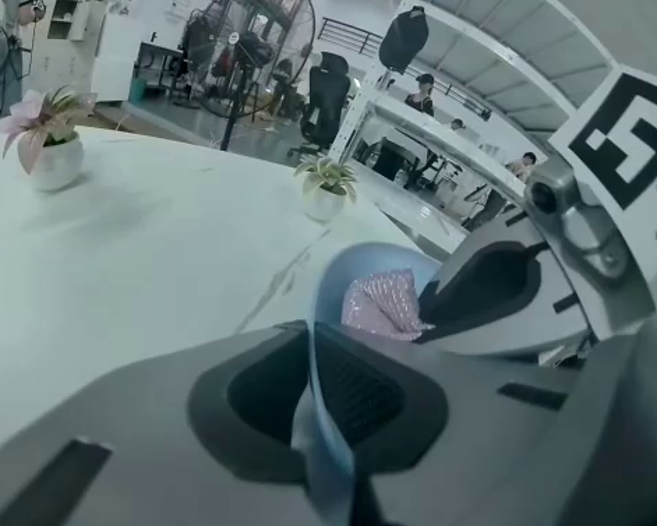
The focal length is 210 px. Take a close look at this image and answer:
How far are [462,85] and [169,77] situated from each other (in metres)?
3.703

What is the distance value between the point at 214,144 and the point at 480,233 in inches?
81.15

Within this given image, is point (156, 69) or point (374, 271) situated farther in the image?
point (156, 69)

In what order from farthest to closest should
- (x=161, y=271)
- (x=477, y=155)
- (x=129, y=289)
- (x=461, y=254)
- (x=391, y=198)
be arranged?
1. (x=391, y=198)
2. (x=477, y=155)
3. (x=461, y=254)
4. (x=161, y=271)
5. (x=129, y=289)

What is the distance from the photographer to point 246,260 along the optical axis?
0.162 metres

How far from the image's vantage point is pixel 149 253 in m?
0.119

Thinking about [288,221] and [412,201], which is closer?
[288,221]

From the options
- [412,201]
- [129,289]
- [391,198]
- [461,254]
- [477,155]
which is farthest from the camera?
[412,201]

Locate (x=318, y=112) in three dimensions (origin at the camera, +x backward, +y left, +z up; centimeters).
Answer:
(-162.7, 6.8, 138.2)

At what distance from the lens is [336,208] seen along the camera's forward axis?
0.247 metres

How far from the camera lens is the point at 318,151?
213.8 centimetres

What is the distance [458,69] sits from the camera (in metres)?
0.741

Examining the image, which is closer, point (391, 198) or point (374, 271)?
point (374, 271)

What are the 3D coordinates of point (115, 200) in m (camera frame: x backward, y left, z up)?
(-0.125, 0.186, 0.047)

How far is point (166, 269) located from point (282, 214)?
0.146m

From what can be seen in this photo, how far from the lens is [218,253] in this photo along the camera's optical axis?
152 mm

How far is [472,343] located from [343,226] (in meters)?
0.213

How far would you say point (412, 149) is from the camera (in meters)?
1.775

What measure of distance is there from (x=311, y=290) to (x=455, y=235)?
1.049m

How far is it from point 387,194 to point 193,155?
2.974 feet

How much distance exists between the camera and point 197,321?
0.361 feet

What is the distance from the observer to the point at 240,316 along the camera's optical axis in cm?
12.8

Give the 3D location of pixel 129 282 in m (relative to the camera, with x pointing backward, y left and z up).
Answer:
(-0.098, 0.121, -0.018)
